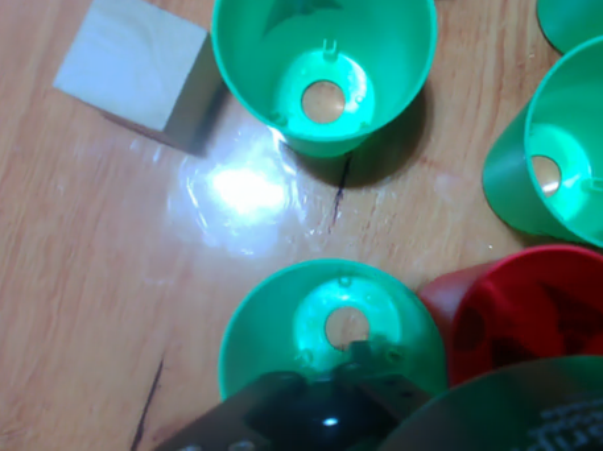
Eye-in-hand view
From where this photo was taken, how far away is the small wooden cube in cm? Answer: 24.4
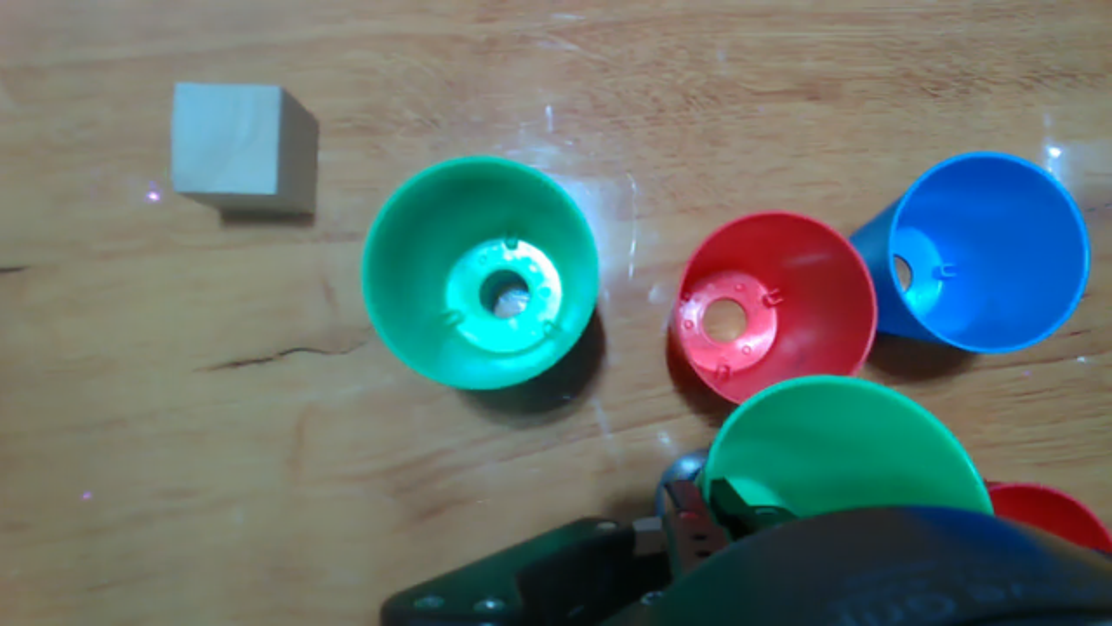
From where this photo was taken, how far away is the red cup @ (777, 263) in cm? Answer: 35.9
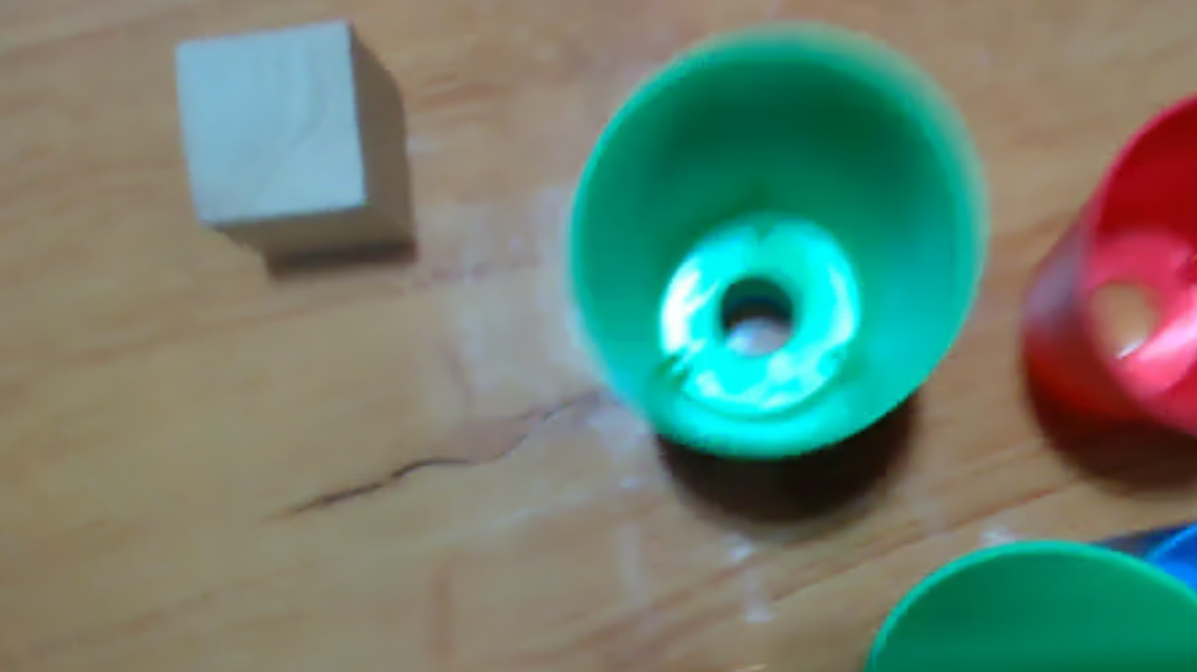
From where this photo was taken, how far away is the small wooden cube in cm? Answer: 32.2
